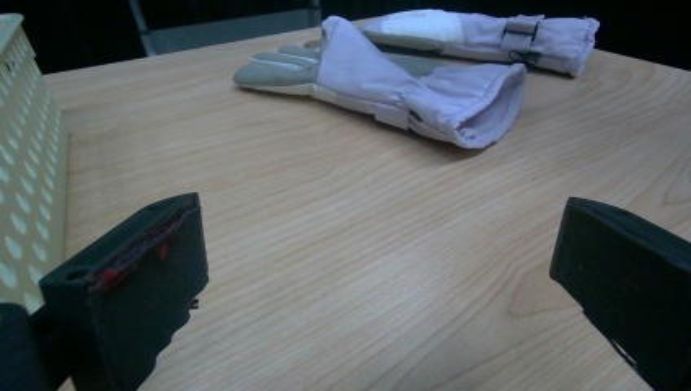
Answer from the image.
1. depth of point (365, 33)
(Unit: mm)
406 millimeters.
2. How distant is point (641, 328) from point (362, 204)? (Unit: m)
0.143 meters.
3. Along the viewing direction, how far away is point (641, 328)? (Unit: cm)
6.7 centimeters.
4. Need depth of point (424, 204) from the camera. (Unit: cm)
19.9 centimeters.
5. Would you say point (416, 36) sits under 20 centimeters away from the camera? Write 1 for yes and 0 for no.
0
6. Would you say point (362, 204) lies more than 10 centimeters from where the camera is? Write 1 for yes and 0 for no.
1
